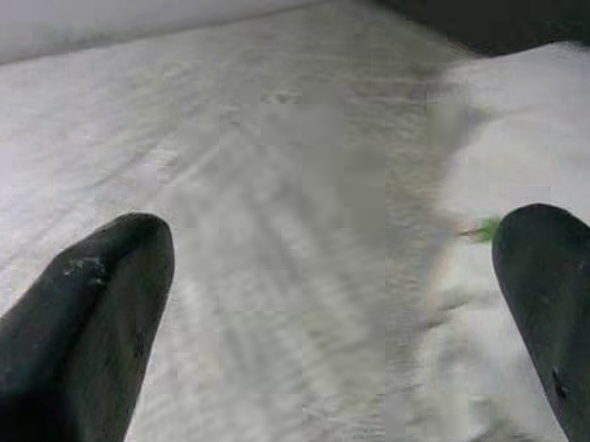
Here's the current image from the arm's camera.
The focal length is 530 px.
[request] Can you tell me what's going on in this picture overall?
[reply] Two dark gripper fingers reach into view over a blurry, pale grey surface with faint streaks. On the right is a wrinkled white material, with a small bit of something green partly hidden behind the right finger. The top right corner is dark.
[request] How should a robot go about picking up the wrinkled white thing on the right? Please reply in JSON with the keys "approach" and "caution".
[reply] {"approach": "Pinch a raised fold or edge gently and lift slowly", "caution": "Watch for the small green item lying by it, which could be dragged along or knocked away"}
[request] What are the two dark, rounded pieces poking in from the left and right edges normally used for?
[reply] Gripping and holding objects
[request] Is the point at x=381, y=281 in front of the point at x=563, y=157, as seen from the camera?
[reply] No
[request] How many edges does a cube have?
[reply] A cube has twelve edges.
